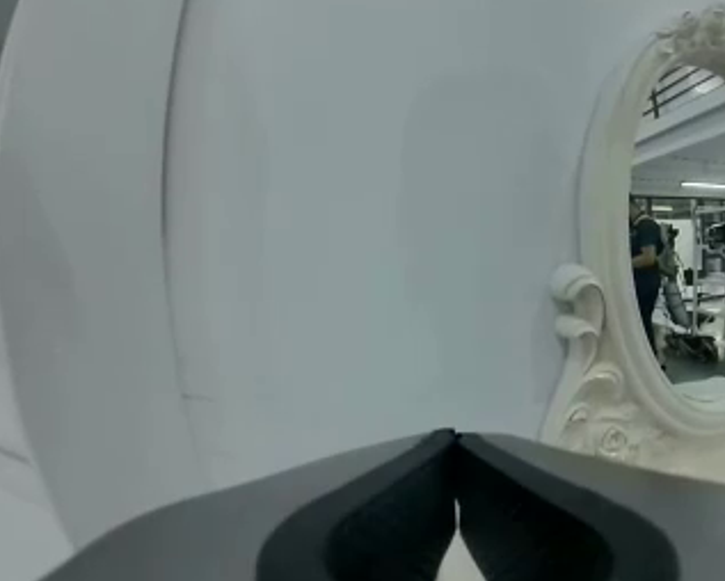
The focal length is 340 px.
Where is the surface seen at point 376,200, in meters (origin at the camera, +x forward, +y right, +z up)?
(0.431, 0.015, 0.114)

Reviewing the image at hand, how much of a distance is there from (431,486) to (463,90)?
0.450 metres

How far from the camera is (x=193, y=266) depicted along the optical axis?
1.586 ft

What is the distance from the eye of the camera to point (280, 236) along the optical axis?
45.8 centimetres

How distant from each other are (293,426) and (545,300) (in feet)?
1.284

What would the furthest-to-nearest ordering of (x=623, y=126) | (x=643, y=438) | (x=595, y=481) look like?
(x=643, y=438) → (x=623, y=126) → (x=595, y=481)

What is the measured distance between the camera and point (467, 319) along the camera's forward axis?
43.2 cm

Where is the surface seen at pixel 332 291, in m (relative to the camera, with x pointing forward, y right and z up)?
(0.454, -0.039, -0.002)

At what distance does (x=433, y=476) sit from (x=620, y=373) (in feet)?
1.391

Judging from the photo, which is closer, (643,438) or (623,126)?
(623,126)

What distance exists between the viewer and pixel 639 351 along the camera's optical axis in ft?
1.174

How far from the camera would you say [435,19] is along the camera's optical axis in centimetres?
38.5

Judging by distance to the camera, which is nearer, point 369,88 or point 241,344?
point 369,88

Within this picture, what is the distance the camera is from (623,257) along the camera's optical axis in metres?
0.348

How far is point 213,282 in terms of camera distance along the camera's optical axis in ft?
1.578

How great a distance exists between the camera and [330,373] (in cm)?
47.0

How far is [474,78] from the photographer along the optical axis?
387 mm

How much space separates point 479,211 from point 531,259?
0.311 ft

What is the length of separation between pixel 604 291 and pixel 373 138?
354mm

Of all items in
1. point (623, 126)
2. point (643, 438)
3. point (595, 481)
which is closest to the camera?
point (595, 481)

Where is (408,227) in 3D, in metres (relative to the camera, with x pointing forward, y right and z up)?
(0.429, 0.056, 0.080)

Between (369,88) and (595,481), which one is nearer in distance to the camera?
(595,481)

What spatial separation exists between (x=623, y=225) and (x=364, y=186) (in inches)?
13.20
